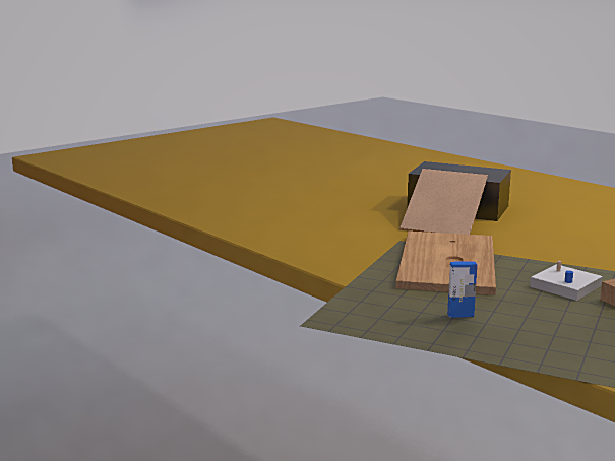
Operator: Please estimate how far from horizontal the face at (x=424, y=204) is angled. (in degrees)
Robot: 31°.
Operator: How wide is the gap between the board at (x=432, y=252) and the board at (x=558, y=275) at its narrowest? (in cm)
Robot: 4.1 cm.
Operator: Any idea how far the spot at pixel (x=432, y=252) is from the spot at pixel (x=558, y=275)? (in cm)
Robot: 16.4 cm.
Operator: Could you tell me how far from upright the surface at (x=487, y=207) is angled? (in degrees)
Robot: 0°.
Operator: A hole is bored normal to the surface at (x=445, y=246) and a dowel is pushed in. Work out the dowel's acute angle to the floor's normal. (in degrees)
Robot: 1°.
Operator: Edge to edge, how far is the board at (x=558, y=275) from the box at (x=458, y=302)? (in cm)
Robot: 11.5 cm.
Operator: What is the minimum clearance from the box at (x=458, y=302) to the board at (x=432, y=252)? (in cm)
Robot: 5.9 cm.
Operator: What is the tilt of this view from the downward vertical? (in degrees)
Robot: 72°.
